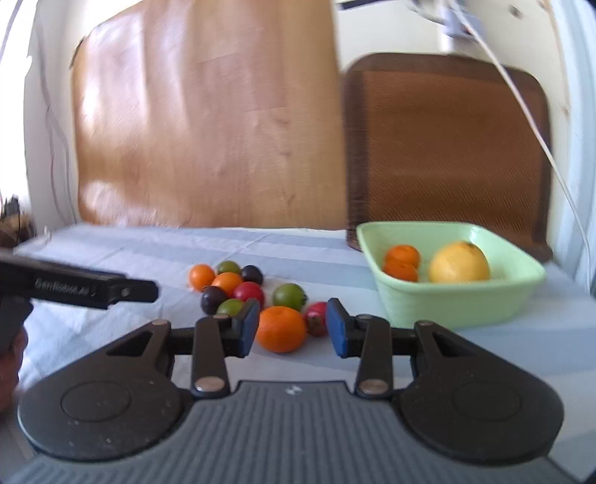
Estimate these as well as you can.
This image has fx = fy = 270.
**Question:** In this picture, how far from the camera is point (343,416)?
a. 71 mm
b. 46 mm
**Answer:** b.

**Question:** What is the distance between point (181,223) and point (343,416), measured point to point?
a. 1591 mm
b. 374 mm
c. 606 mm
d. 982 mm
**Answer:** c.

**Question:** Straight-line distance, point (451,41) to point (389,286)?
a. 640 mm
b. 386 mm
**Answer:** b.

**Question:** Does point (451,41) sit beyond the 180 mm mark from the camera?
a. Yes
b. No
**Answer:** a.

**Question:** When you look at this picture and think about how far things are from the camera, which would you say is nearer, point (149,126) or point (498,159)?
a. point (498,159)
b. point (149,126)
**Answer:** a.

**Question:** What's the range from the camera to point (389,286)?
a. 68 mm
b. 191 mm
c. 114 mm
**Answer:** b.

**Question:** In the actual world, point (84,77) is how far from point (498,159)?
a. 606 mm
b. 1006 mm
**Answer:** b.

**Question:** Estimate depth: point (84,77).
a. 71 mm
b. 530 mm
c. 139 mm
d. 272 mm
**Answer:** b.

